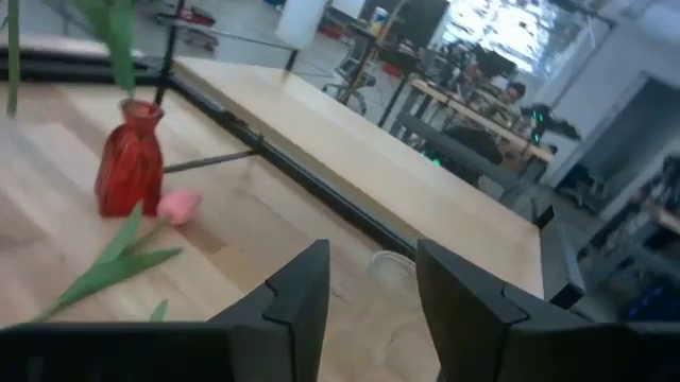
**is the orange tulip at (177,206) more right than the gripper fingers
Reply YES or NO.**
NO

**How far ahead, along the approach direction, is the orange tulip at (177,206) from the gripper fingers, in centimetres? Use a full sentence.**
The orange tulip at (177,206) lies ahead of the gripper tips, along the gripper axis, by 22.6 cm.

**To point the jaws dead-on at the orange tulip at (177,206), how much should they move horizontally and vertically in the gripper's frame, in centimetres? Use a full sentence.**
The in-plane displacement from the gripper axis to the orange tulip at (177,206) amounts to 17.8 cm left and 8.0 cm down.

